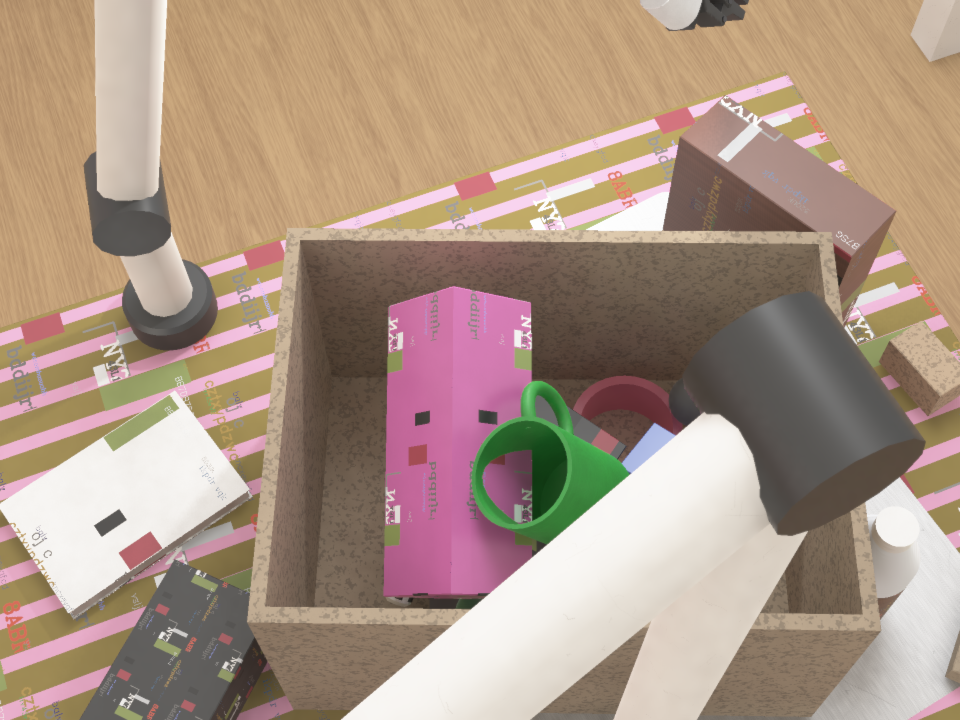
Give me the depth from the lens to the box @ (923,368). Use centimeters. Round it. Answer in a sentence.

The distance between the lens and the box @ (923,368) is 115 cm.

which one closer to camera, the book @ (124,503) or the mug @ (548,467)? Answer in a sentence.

Comparing how far the book @ (124,503) and the mug @ (548,467) are from the camera, the nearer is the mug.

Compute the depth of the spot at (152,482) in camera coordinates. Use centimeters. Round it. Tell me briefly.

The spot at (152,482) is at a depth of 114 cm.

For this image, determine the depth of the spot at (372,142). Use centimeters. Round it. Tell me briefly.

The depth of the spot at (372,142) is 211 cm.

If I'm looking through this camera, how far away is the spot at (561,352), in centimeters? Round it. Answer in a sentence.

The range from the camera to the spot at (561,352) is 115 cm.

